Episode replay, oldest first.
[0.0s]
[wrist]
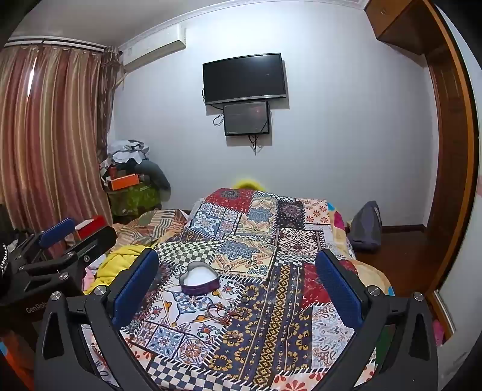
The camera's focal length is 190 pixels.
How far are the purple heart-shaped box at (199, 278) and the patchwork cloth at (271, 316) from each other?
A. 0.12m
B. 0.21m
B.
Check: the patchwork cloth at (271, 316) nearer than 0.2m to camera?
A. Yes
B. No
B.
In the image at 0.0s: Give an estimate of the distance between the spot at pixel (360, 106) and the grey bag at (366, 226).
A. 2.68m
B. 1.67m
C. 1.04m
C.
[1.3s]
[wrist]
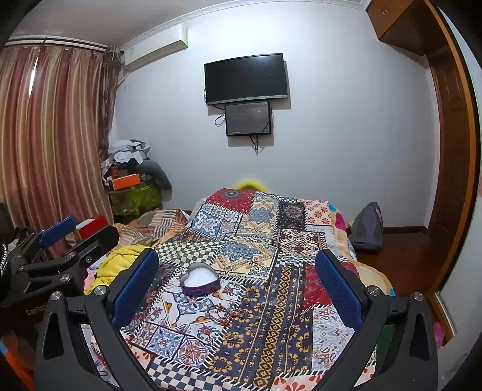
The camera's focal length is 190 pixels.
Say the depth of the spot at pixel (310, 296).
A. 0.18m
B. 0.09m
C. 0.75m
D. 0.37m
D.
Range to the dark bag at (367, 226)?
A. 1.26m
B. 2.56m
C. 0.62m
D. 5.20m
A.
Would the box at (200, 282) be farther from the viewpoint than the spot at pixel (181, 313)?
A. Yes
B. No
A.
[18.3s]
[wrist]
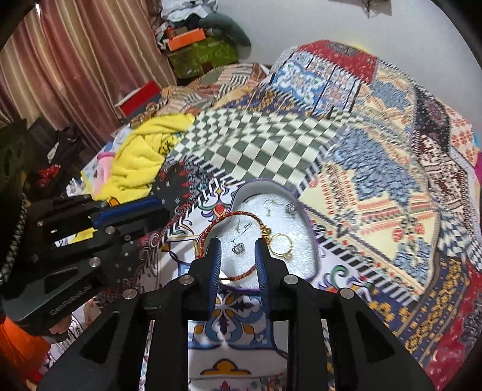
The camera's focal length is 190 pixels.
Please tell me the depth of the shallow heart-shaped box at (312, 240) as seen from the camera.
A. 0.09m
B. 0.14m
B.
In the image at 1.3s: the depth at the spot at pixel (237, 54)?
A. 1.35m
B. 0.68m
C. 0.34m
A.
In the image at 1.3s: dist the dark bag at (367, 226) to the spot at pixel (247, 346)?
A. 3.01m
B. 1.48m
B.
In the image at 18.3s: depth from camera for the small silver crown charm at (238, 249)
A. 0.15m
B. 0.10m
A.
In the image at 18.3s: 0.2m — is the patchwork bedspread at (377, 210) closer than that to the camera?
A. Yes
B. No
A.
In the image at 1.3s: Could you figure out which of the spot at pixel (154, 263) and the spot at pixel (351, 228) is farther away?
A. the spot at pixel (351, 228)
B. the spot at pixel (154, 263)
A.
